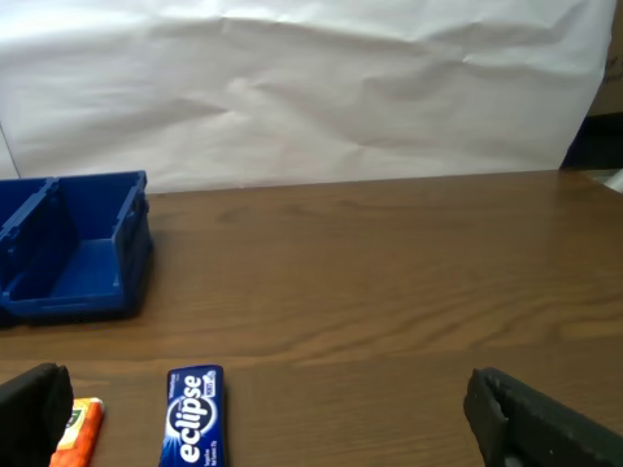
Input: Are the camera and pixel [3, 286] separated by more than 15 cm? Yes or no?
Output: Yes.
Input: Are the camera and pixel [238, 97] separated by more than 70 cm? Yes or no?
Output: No.
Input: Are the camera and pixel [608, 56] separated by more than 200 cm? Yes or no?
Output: No.
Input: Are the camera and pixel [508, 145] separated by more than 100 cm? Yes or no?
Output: No.
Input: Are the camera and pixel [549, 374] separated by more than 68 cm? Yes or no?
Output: No.
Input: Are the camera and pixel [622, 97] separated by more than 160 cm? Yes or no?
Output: No.
